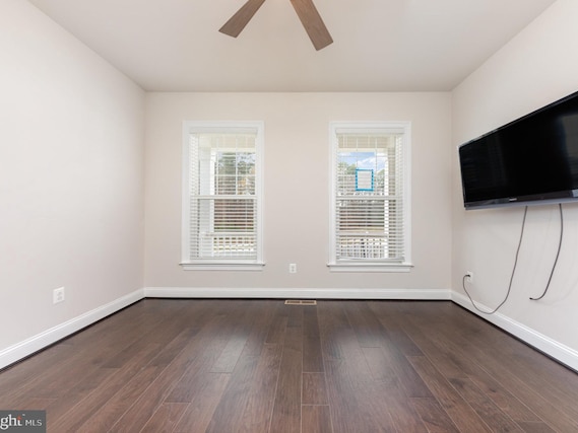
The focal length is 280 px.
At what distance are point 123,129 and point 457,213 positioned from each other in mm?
4073

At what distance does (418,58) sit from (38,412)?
3.90 metres

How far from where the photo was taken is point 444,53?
265cm

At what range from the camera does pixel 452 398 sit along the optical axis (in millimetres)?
1561

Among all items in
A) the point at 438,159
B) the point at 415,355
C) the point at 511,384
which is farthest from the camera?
the point at 438,159

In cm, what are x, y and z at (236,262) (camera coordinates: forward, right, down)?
(363, -67, 59)

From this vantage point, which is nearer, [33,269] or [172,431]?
[172,431]

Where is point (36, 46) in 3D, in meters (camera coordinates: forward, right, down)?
(2.24, -1.94, -1.31)

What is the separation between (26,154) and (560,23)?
4063 mm

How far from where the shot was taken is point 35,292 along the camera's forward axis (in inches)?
88.0

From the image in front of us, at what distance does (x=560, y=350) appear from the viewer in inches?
76.6

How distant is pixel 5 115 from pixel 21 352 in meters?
1.69

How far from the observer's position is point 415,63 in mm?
2834

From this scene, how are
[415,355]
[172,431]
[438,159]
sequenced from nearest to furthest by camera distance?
[172,431] → [415,355] → [438,159]

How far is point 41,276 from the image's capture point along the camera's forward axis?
2.28 meters

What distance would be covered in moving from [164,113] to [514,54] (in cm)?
384

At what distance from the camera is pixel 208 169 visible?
3.76 metres

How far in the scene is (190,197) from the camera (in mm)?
3695

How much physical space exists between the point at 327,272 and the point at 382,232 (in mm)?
884

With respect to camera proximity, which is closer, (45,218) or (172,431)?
(172,431)

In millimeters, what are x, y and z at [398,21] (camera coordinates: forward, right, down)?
(2235, 899, -1588)

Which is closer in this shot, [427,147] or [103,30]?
[103,30]

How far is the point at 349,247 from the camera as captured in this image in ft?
11.8
